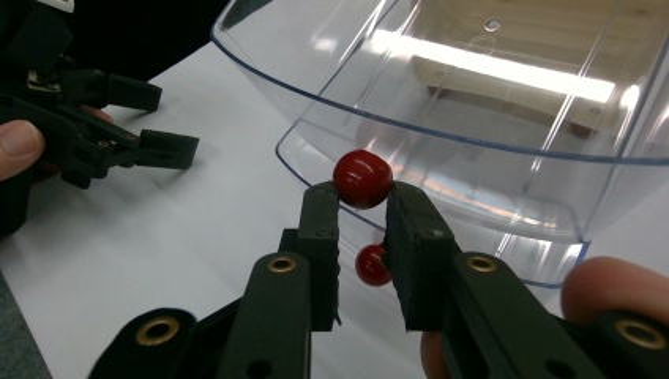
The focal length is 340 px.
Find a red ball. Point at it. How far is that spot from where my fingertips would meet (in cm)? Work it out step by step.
Where the fingertips would meet: pixel (360, 215), depth ≈ 11.2 cm
Red ball: pixel (363, 172), depth ≈ 10.3 cm
Forward = object depth - fingertip depth = 10.3 - 11.2 = -0.9 cm
Right of the fingertips ≈ 0.0 cm
Down from the fingertips ≈ -1.3 cm
Distance = sqrt(forward^2 + right^2 + down^2) = sqrt((-0.9)^2 + 0.0^2 + (-1.3)^2) = 1.6 cm
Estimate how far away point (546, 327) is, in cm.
5.3
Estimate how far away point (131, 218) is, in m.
0.232
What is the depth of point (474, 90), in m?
0.226
